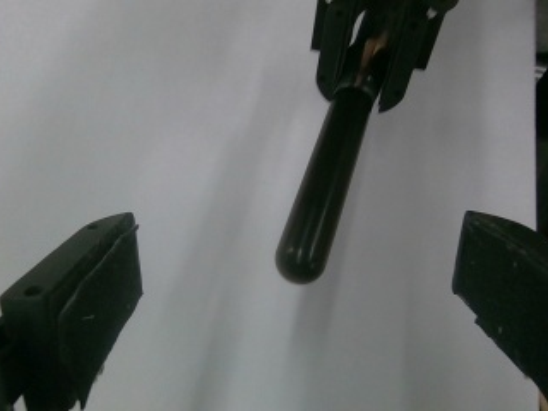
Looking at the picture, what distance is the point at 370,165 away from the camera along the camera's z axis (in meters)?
0.219

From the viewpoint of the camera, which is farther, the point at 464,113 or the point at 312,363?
the point at 464,113

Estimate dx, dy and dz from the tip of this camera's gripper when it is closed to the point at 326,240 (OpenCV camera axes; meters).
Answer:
(0.012, 0.004, 0.009)

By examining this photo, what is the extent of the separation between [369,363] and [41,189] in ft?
0.615

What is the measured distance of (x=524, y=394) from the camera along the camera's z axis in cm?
17.7

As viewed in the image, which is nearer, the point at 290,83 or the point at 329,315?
the point at 329,315

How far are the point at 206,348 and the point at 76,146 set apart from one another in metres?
0.132

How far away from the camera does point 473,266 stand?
0.089 meters

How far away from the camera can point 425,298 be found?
19.1 centimetres

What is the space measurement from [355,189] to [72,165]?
15.7 cm

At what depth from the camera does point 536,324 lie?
70 mm

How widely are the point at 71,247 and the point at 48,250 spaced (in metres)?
0.130

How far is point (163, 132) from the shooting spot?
21.3cm

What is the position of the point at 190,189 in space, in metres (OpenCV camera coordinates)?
(-0.045, -0.009, 0.201)

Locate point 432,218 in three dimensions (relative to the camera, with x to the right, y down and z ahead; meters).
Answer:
(0.088, 0.007, 0.210)

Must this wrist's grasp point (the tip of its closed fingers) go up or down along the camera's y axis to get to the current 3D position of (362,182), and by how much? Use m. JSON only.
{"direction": "up", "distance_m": 0.021}

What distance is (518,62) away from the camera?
26.6 centimetres

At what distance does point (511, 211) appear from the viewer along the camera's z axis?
0.217 meters

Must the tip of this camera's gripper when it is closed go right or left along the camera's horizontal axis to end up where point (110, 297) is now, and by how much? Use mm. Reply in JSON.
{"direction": "left", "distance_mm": 39}

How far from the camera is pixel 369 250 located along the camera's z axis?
0.649ft

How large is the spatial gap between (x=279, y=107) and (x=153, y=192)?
0.093 metres

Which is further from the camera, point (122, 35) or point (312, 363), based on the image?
point (122, 35)

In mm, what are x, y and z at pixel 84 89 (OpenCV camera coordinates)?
(-114, -70, 219)

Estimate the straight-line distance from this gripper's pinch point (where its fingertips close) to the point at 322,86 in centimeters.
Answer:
7.9

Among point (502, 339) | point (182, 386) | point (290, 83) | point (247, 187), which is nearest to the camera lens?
point (502, 339)

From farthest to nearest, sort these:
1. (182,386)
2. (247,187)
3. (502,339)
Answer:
(247,187) > (182,386) > (502,339)

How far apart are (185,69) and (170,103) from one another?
28 millimetres
